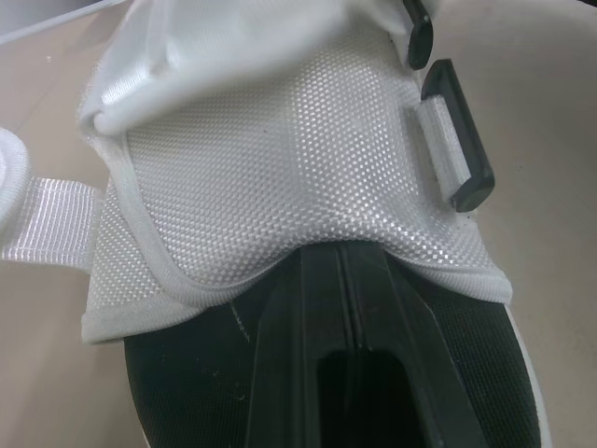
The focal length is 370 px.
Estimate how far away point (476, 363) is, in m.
0.082
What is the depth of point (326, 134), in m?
0.085
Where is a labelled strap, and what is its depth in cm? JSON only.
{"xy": [54, 229], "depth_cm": 11.7}
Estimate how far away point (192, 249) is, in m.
0.087
